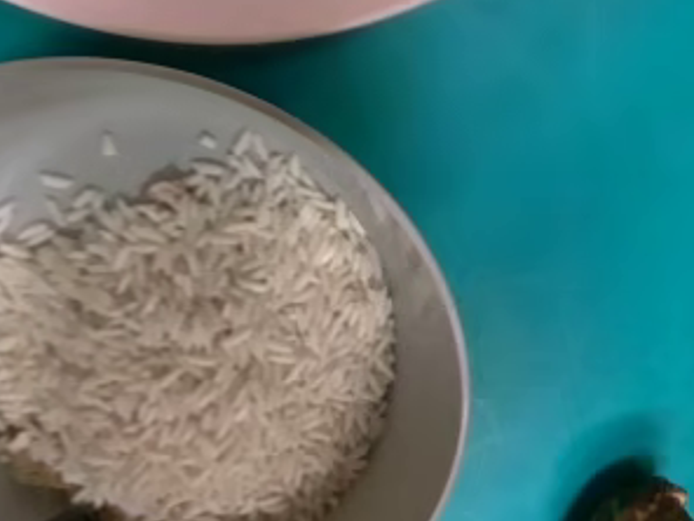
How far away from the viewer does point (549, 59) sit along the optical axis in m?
0.16

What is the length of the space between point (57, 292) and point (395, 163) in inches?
3.05

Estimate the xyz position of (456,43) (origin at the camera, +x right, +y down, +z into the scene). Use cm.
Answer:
(2.3, -4.6, 16.0)

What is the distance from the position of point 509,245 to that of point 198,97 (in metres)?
0.08

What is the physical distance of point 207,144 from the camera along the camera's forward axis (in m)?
0.16

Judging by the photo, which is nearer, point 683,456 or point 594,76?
point 594,76

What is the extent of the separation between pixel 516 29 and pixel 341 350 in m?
0.08

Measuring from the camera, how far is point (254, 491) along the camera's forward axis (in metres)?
0.17

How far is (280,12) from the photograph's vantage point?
14.1 centimetres

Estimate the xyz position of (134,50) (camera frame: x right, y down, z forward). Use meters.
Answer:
(-0.043, -0.043, 0.160)

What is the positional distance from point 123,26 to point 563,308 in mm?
115

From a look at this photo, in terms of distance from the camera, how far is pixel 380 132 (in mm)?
167

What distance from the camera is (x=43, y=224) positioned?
6.51 inches

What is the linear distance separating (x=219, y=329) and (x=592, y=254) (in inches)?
3.44

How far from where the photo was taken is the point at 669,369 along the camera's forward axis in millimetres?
188

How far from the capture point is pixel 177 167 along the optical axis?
0.16 m

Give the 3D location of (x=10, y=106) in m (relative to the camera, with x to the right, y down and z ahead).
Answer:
(-0.057, -0.026, 0.135)

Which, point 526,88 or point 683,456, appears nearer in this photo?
point 526,88

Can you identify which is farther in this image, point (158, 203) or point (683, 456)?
point (683, 456)

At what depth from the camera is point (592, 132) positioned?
16.7cm

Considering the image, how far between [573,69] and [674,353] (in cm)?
7.7
